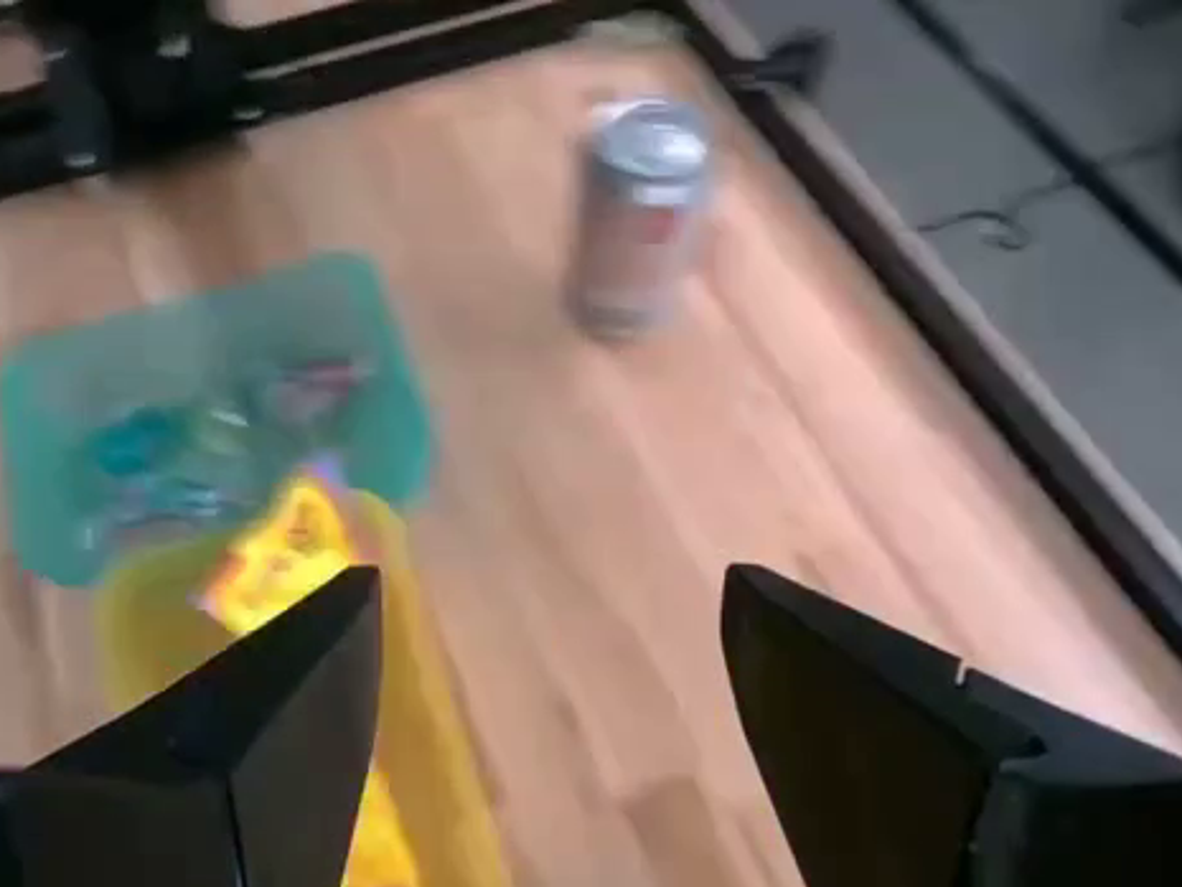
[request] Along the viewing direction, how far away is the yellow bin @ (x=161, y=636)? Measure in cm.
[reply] Approximately 35.5 centimeters.
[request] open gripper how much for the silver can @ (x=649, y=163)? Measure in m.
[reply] Around 0.057 meters, I'd say.
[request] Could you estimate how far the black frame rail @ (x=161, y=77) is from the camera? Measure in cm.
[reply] Looks like 50.4 centimeters.
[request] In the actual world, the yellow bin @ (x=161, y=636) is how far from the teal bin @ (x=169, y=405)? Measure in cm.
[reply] Roughly 13.6 centimeters.
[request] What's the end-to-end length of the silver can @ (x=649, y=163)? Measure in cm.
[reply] 12.8 centimeters.
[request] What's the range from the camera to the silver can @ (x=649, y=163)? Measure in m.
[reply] I'd say 0.371 meters.
